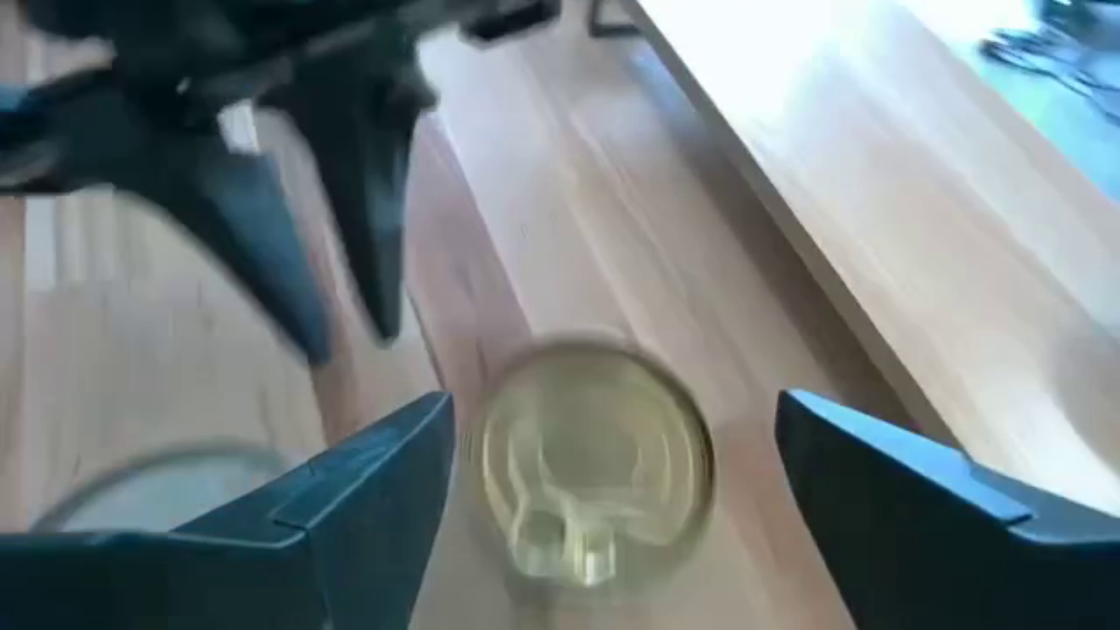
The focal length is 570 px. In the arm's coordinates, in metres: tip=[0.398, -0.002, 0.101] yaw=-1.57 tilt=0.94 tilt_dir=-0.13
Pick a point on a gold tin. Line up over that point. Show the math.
Gold tin: pixel (588, 462)
Going straight down, the gripper lands at: (554, 521)
Error right in the image ~ 0.011 m
Error up in the image ~ 0.020 m
Image right, in the arm's axes = (cos(yaw), sin(yaw)) = (cos(-1.57), sin(-1.57)) = (0.001, -1.000)
Image up, in the arm's axes = (-sin(yaw), cos(yaw)) = (1.000, 0.001)
Move = error right * image right + error up * image up = 0.011 * (0.001, -1.000) + 0.020 * (1.000, 0.001) = (0.020, -0.011) m
New position = tip + move = (0.398, -0.002) + (0.020, -0.011) = (0.418, -0.013) m
Distance to move = sqrt(0.020**2 + (-0.011)**2) = 0.023 m
Lined up to begin with (within 0.02 m)? 0.023 >= 0.02, so no
